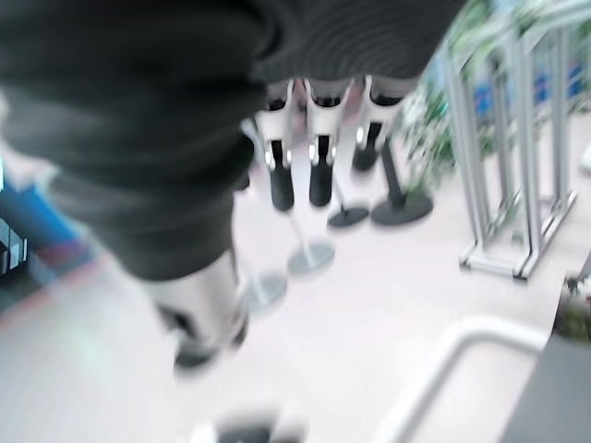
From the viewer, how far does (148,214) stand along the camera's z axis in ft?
0.27

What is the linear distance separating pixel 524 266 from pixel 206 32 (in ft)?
4.00

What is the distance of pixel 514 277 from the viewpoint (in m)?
0.95

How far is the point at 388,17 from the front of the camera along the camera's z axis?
6.3cm

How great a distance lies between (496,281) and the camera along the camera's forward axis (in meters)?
0.96

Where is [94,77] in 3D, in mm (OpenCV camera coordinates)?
(-31, -26, 48)

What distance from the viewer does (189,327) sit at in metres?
0.13

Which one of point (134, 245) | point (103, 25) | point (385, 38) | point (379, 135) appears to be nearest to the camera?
point (103, 25)

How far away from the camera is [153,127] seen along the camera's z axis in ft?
0.20

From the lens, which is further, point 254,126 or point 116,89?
point 254,126

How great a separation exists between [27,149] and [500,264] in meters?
1.22

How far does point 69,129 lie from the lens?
60 mm

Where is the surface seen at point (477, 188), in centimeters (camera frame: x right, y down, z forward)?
(63.7, -15.4, 95.8)

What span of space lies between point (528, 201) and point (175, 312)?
44.50 inches

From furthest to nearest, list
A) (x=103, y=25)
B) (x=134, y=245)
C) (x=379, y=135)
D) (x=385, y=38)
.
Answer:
1. (x=379, y=135)
2. (x=134, y=245)
3. (x=385, y=38)
4. (x=103, y=25)

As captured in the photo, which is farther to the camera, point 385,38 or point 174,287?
point 174,287

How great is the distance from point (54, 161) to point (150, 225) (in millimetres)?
27

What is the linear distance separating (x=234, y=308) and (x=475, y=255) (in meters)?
1.14

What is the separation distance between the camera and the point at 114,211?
0.255ft

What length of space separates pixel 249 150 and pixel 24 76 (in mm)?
52

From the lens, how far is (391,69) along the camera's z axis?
0.244 feet

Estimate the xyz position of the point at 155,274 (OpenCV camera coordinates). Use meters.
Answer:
(-0.045, 0.014, 0.103)

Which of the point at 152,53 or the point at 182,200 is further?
the point at 182,200
